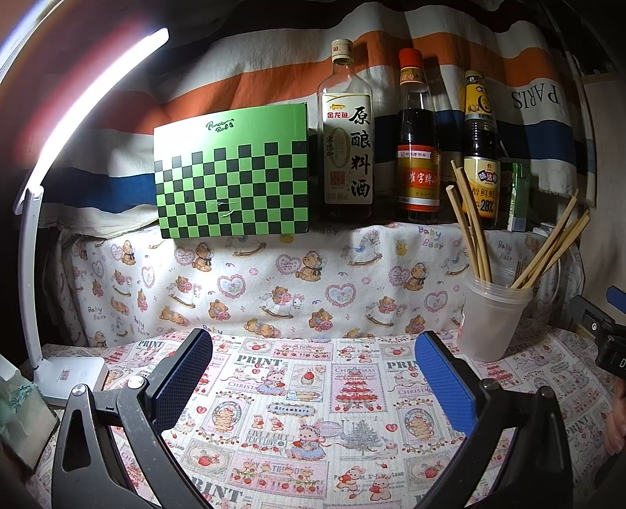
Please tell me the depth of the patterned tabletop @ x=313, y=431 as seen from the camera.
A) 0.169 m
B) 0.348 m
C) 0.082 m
A)
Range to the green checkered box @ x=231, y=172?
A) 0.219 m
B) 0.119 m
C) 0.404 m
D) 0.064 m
A)
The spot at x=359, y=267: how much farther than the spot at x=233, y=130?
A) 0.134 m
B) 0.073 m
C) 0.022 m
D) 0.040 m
B)
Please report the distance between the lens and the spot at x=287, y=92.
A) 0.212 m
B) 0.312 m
B)
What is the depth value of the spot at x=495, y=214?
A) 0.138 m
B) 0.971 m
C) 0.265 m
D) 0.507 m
C)
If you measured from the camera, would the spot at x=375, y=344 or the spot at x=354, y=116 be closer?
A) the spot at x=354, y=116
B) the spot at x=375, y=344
A)
